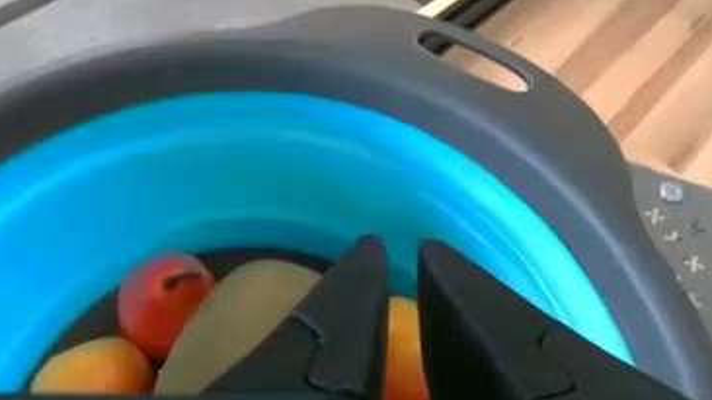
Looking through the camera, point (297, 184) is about 0.193 m away.
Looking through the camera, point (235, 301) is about 0.168 m away.
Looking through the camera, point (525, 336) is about 0.071 m away.
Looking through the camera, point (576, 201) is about 0.153 m away.
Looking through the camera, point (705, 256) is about 0.240 m away.
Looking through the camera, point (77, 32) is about 1.665 m away.
